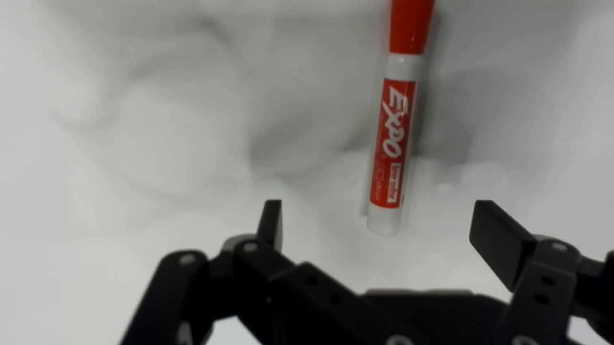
Longest visible extent of the red label seen at (399, 90)? Roughly is fine. -> About 6 centimeters.
When you look at this picture and think about how far things are from the camera, which would you say is nearer, the marker seen at (391, 193) or the cap seen at (408, 32)? -> The cap.
Would you say the red label seen at (399, 90) is wider than 3 centimeters? -> No.
From the marker seen at (391, 193), how far is the red label seen at (399, 90)? Roughly is fine. -> About 5 centimeters.
